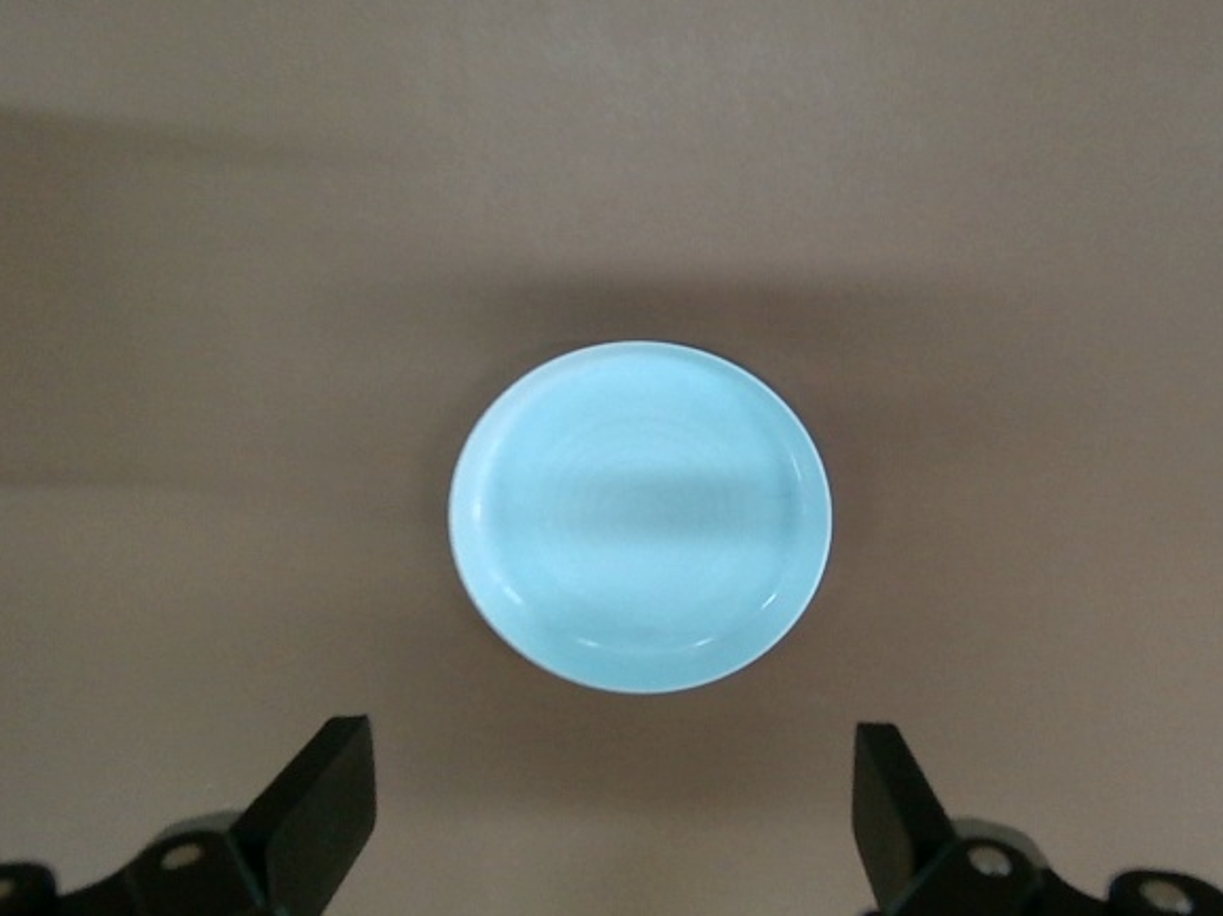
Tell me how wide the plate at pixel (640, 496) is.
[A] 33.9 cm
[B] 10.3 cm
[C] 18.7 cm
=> C
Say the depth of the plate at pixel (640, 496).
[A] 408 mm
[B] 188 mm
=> A
